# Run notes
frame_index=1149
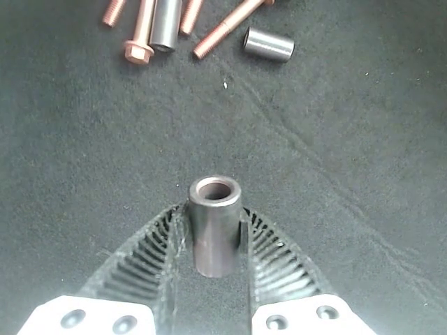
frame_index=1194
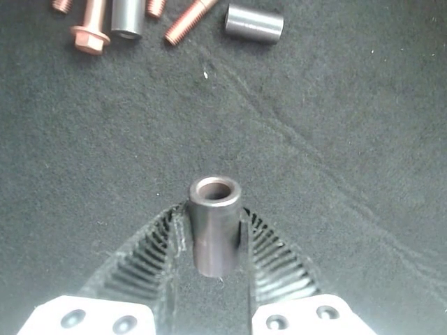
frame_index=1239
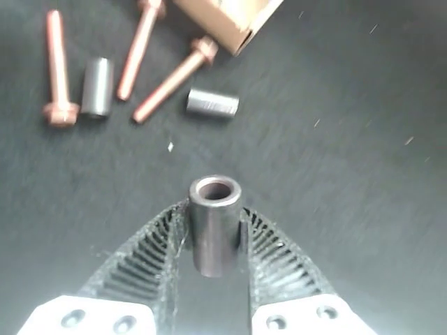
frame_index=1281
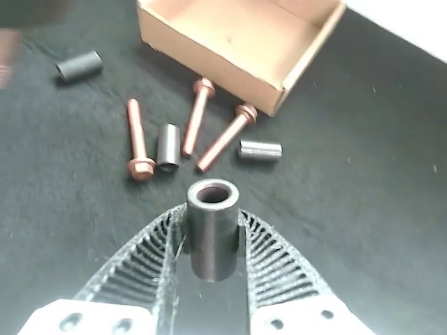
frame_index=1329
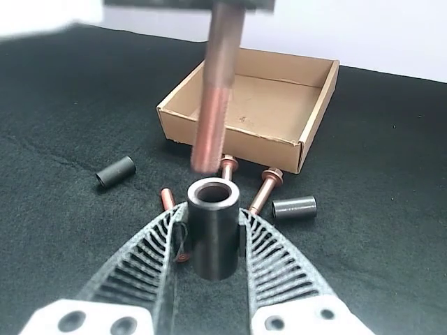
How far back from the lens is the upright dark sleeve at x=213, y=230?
11.4 centimetres
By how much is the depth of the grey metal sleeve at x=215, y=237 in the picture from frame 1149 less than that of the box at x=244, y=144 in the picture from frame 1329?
19.0 centimetres
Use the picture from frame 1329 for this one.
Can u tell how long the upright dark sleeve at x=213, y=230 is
4.1 centimetres
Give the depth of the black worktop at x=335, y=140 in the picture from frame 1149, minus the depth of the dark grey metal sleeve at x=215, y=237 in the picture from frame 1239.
15.2 centimetres
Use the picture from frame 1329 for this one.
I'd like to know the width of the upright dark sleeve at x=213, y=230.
2.0 centimetres
